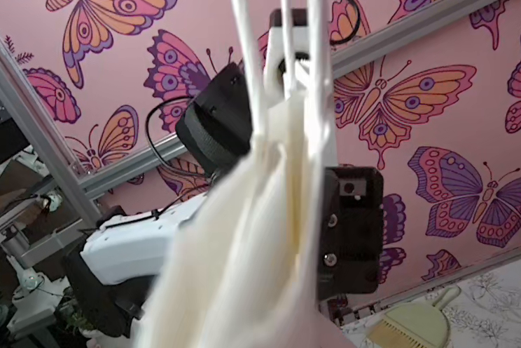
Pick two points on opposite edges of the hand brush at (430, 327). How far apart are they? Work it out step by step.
Physical span ≈ 9.3 cm
Opposite edges: (403, 304), (447, 342)
Span in the image = √((447 − 403)² + (342 − 304)²) = 58 px
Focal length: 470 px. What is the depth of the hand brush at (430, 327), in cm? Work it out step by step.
Depth = focal length × physical span / span in the image = 470 × 9.3 / 58 = 75.4 cm
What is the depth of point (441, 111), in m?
0.742
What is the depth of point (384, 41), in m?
0.678
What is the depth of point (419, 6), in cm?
67.7
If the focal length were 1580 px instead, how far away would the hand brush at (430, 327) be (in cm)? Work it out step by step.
Depth = focal length × physical span / span in the image = 1580 × 9.3 / 58 = 253.3 cm
